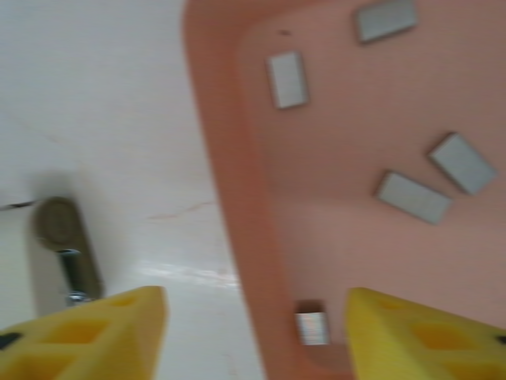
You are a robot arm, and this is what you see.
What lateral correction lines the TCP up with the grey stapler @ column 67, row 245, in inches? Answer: Looks like 3.6 inches left.
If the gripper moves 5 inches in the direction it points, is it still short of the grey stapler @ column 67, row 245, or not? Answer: no
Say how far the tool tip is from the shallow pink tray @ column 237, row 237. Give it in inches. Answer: Approximately 0.8 inches.
